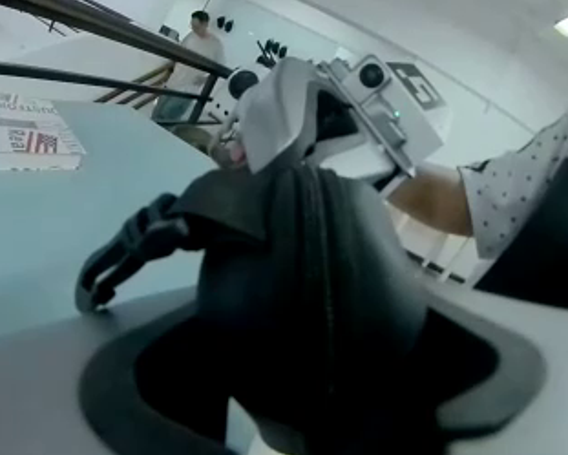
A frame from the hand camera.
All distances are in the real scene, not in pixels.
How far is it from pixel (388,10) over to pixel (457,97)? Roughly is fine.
1.4 m.
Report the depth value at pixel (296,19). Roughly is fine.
4.0 m.
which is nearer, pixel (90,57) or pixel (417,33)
Pixel (90,57).
